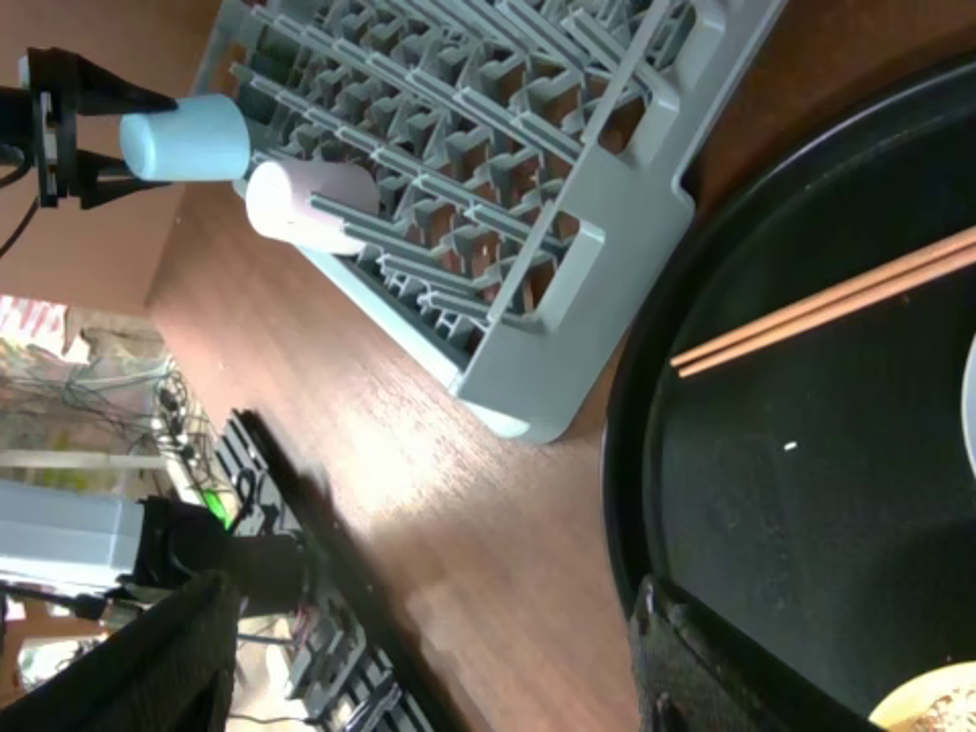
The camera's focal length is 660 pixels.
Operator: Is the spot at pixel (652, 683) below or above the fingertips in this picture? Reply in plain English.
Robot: The spot at pixel (652, 683) appears below the fingertips in the picture.
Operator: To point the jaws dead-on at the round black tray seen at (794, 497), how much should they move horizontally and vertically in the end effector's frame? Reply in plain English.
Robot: Move the gripper 17.3cm to the right and 11.7cm down.
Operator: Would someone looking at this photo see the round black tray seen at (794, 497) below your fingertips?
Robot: No.
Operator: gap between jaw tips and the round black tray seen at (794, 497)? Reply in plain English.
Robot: About 28.1cm straight-line.
